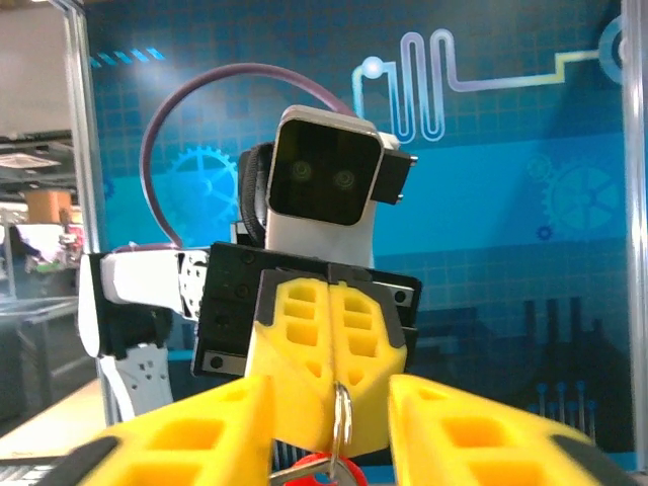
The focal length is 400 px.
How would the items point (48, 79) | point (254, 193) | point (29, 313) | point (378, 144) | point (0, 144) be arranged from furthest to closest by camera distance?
point (0, 144)
point (48, 79)
point (29, 313)
point (254, 193)
point (378, 144)

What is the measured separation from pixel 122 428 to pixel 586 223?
84.9cm

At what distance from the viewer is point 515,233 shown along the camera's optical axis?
2.424 ft

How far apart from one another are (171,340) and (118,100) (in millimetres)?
470

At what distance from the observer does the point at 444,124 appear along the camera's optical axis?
0.730 m

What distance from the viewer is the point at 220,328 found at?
0.176 meters

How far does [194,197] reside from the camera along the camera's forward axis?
0.760 m

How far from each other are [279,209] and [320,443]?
0.108 metres

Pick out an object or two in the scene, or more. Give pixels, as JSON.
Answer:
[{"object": "grey key", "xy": [294, 472]}, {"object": "red tag", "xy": [357, 475]}]

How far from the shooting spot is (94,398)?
42.75 inches

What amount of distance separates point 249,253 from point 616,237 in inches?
31.60

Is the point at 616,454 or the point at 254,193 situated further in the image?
the point at 616,454

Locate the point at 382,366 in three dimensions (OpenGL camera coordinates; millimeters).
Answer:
(17, -36, -119)

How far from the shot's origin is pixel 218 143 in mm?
750

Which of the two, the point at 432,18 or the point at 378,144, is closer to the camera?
the point at 378,144

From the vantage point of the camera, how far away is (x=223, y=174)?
0.754 meters

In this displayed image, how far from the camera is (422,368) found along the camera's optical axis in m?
0.759

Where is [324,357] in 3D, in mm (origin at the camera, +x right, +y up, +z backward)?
(0, -32, -116)
